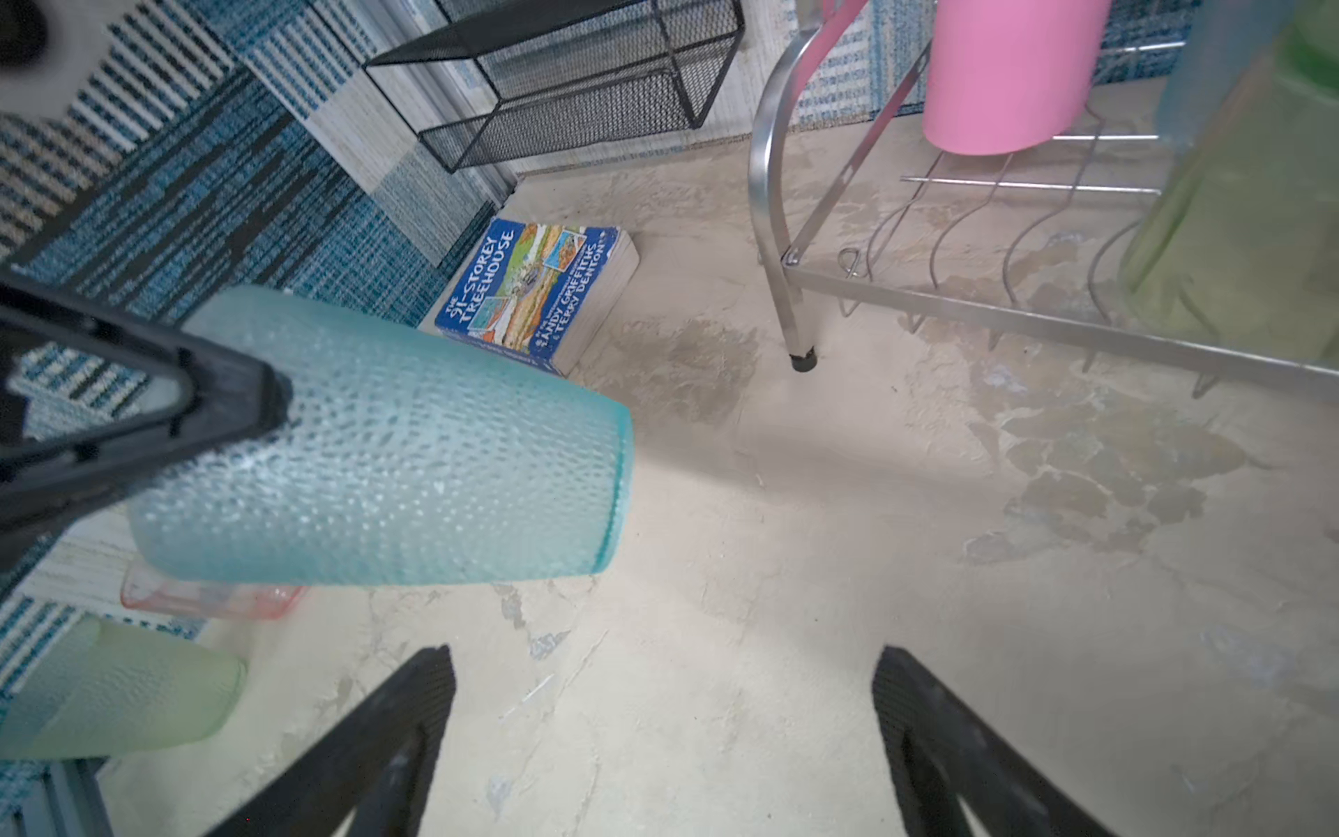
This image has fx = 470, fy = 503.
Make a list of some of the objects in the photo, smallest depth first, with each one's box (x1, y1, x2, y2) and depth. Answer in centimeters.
pink plastic cup: [923, 0, 1112, 155]; 23.5 cm
clear pink plastic cup: [121, 560, 307, 620]; 34.4 cm
book: [419, 218, 639, 377]; 43.2 cm

